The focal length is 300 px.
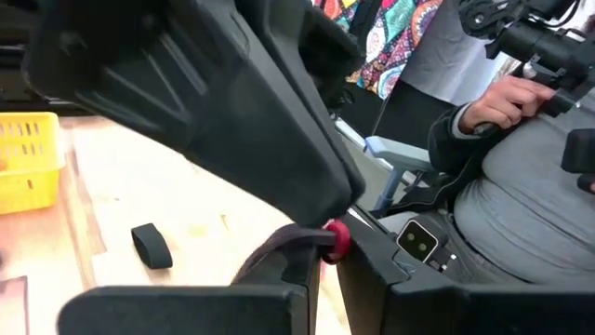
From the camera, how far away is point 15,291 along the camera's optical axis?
0.234 meters

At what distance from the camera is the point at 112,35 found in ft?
0.235

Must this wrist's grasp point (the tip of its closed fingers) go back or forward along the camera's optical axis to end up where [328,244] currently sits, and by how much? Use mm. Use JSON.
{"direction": "back", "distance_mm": 26}

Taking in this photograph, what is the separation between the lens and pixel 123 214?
32.4 centimetres

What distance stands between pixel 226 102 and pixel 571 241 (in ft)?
2.096

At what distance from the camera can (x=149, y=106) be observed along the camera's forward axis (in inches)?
2.88

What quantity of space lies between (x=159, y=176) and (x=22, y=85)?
0.221m

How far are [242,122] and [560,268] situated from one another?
0.653 m

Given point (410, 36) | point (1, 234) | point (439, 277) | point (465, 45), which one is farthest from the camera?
point (410, 36)

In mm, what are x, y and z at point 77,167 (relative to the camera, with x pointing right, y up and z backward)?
(-271, 3, -363)

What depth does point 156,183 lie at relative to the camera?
378 mm

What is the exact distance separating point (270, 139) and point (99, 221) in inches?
12.80

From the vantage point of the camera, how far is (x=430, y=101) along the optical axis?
2.177m

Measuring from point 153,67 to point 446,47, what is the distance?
7.383ft

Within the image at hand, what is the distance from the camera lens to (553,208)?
49.9 cm

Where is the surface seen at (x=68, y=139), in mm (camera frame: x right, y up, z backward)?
(-313, 42, -402)

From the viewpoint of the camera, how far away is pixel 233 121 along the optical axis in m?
0.063

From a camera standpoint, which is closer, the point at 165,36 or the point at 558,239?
the point at 165,36

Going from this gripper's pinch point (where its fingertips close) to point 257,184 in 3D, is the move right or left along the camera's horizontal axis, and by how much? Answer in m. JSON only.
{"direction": "left", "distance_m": 0.019}

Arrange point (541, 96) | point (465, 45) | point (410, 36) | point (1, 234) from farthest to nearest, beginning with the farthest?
point (410, 36) > point (465, 45) > point (541, 96) > point (1, 234)

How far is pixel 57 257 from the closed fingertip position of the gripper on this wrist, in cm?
28.1

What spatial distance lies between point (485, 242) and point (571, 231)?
5.12 inches

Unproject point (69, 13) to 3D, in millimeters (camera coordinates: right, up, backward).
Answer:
(-51, 34, -65)

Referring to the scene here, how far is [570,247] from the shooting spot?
489 millimetres

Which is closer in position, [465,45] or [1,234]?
[1,234]

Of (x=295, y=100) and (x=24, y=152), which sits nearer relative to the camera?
(x=295, y=100)

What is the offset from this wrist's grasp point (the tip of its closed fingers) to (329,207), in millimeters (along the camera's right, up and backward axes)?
(-4, 12, 50)
